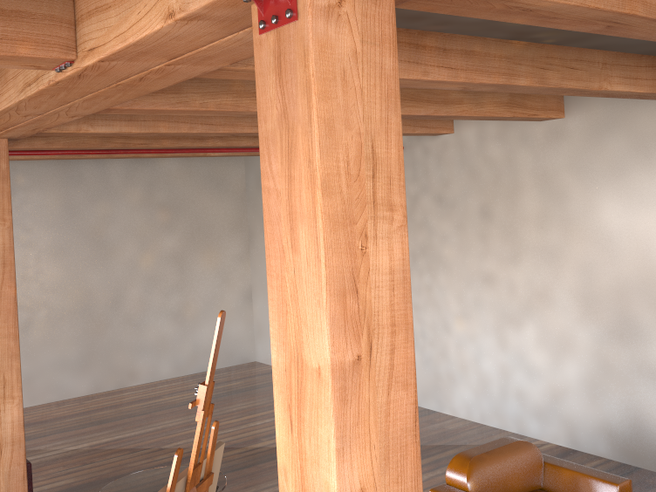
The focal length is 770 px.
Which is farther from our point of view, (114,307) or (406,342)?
(114,307)

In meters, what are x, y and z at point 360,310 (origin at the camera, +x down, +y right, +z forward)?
(0.17, 0.09, 2.04)

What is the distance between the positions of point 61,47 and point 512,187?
5493 mm

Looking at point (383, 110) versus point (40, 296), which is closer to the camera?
point (383, 110)

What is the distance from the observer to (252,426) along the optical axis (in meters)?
8.84

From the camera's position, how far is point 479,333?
825 cm

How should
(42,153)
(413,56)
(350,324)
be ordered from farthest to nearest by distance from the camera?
1. (42,153)
2. (413,56)
3. (350,324)

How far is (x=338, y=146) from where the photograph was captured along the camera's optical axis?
78.2 inches

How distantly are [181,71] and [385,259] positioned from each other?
5.13ft

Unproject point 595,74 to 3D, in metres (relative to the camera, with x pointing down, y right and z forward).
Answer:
(-1.13, 1.76, 4.97)

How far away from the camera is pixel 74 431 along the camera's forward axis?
911 cm

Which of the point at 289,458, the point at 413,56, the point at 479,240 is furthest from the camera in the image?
the point at 479,240

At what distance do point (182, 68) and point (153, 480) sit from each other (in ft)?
8.63

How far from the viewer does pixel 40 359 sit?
10448mm

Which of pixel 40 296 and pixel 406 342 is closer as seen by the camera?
pixel 406 342

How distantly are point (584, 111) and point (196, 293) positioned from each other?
22.1ft

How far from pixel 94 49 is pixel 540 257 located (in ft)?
18.1

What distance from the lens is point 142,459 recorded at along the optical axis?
7.96 meters

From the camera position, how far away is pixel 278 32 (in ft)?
6.71

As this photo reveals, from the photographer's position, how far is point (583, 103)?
6.90 meters

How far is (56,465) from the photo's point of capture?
313 inches

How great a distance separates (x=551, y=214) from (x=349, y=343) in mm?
5718

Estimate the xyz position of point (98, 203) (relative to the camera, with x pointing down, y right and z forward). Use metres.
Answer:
(-0.59, -3.18, 10.81)
